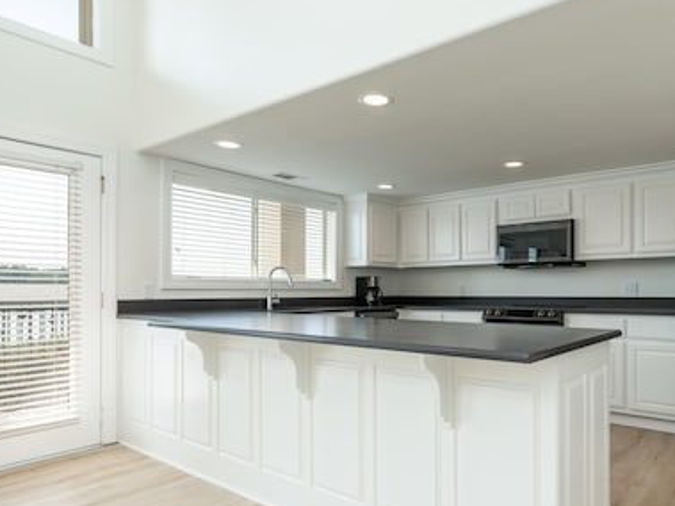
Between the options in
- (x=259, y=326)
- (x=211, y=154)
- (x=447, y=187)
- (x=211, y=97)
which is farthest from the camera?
(x=447, y=187)

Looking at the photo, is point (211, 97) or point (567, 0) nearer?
point (567, 0)

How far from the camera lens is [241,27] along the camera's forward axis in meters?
3.14

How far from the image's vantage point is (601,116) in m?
2.72

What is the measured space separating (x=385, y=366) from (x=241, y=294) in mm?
2695

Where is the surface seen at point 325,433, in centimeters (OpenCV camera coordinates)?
(-4, 85, 230)

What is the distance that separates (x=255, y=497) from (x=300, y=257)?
9.05 ft

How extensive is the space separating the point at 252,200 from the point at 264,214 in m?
0.18

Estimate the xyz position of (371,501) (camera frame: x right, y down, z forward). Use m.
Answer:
(0.15, 1.08, 2.07)

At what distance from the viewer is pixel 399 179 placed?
4592 millimetres

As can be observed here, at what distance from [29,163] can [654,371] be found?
459 cm

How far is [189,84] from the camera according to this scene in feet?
11.6

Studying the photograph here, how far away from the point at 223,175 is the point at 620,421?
396cm

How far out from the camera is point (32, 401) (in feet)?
11.5

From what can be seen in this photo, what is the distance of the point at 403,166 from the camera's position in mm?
4122

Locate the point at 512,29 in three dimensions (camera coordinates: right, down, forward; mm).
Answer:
(683, -862, 1866)

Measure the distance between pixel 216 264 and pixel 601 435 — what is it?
11.1 ft

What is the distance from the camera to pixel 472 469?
5.65 ft

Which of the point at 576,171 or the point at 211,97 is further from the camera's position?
the point at 576,171

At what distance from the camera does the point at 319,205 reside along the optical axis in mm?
5318

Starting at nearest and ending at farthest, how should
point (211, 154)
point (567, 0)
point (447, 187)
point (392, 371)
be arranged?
point (567, 0)
point (392, 371)
point (211, 154)
point (447, 187)

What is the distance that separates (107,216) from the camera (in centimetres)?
387

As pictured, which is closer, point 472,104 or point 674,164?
point 472,104
